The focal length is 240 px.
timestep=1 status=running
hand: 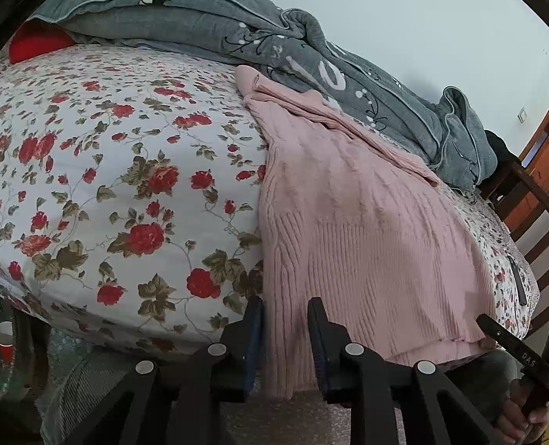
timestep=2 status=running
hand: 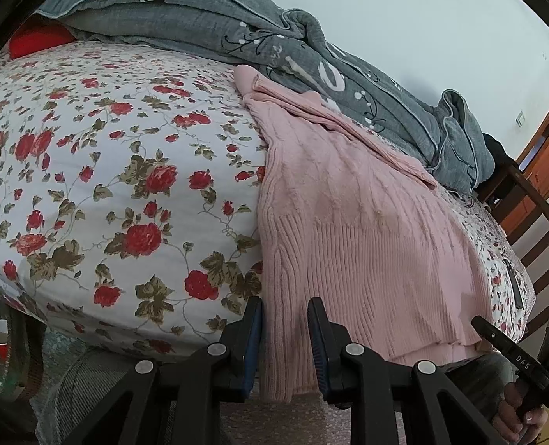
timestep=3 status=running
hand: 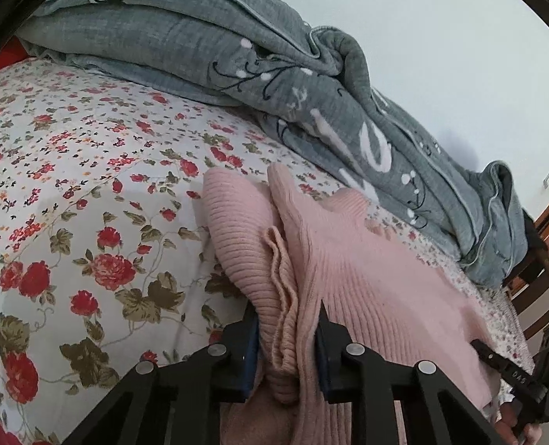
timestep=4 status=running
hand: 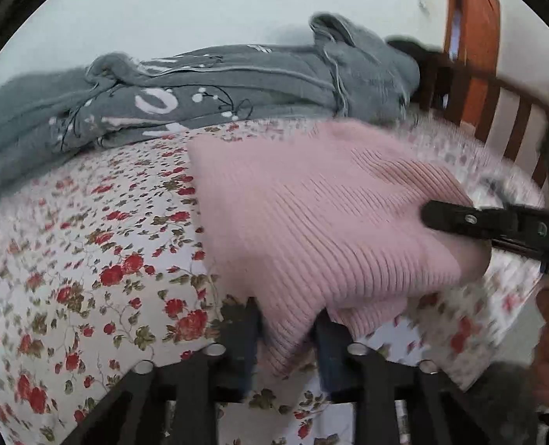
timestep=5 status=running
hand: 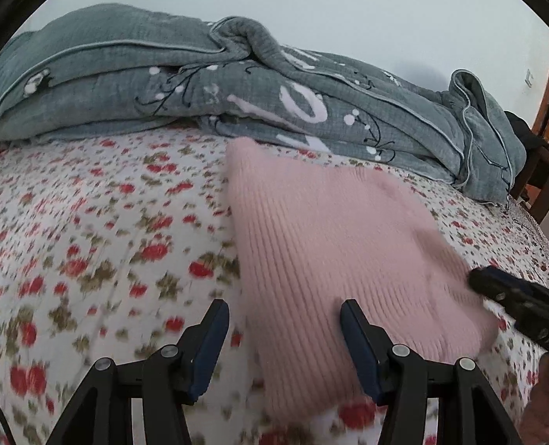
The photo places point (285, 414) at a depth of 8.5 centimetres.
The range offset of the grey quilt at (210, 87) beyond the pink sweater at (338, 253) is 18.0 centimetres.
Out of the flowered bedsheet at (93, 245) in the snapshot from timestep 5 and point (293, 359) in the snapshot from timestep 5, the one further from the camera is the flowered bedsheet at (93, 245) in the snapshot from timestep 5.
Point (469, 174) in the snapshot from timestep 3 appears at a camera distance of 67.0 centimetres.
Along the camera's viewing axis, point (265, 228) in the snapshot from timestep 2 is 13.3 centimetres out.
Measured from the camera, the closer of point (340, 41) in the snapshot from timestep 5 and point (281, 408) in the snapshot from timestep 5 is point (281, 408) in the snapshot from timestep 5.
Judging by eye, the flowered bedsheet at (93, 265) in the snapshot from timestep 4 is 16.4 centimetres from the camera.
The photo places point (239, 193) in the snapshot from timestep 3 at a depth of 14.8 centimetres.
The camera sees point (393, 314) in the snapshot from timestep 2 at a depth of 14.9 centimetres.
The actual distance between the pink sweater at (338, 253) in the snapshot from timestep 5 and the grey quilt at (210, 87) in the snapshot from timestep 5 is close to 33.3 centimetres.
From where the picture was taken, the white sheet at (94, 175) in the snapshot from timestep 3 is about 12.4 centimetres away.
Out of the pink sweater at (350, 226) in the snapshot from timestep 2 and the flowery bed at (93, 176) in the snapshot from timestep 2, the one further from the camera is the pink sweater.
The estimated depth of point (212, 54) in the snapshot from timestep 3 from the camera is 26.6 centimetres.
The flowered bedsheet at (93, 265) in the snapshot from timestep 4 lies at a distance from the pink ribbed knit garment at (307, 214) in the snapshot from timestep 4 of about 18.4 centimetres.
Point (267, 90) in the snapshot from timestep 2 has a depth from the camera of 27.0 centimetres.
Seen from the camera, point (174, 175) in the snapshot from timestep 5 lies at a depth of 28.2 centimetres.
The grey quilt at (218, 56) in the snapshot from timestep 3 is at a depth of 26.9 centimetres.
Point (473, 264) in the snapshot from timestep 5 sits 24.1 centimetres from the camera.
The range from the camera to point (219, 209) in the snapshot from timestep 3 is 13.7 centimetres.
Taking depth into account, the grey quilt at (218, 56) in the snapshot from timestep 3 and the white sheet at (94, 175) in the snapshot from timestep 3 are 25.1 centimetres apart.
